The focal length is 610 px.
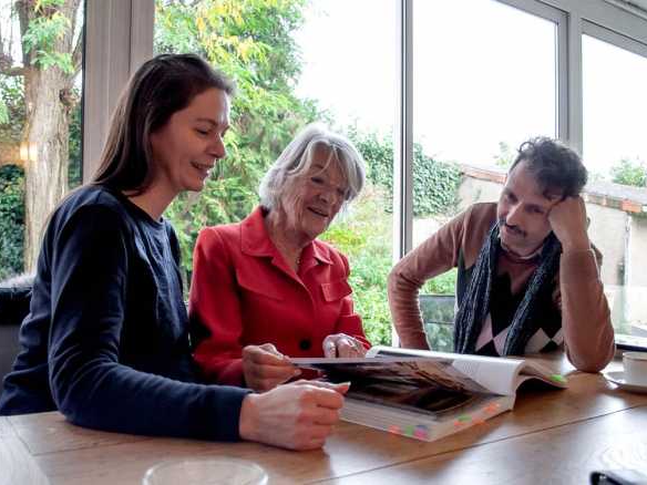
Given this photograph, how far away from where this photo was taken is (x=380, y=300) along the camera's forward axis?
292cm

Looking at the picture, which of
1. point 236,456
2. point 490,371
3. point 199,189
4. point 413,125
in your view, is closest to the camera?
point 236,456

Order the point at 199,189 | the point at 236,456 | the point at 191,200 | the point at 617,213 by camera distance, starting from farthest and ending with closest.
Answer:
the point at 617,213 > the point at 191,200 > the point at 199,189 > the point at 236,456

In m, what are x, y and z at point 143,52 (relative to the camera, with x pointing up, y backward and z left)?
(0.63, -2.02, 0.60)

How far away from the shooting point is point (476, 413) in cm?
95

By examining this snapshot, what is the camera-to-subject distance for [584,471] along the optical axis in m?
0.76

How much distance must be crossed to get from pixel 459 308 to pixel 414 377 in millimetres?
1114

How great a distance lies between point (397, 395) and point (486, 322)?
3.21ft

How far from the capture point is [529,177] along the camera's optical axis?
5.79 ft

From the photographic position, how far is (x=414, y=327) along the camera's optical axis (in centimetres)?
206

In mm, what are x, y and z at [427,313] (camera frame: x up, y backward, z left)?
(-345, -2974, -499)

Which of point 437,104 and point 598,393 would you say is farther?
point 437,104

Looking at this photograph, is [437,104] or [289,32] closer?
[289,32]

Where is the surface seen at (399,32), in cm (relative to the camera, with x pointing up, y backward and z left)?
(98, -287, -35)

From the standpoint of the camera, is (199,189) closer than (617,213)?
Yes

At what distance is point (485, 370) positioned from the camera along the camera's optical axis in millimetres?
1069

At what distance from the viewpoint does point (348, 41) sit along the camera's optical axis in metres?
2.76

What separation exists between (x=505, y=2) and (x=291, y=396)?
308cm

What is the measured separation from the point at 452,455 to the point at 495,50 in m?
3.00

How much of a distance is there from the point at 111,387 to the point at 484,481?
0.50m

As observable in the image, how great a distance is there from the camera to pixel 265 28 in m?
2.46

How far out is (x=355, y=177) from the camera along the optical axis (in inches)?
67.8

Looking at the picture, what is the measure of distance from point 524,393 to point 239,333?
0.65 metres
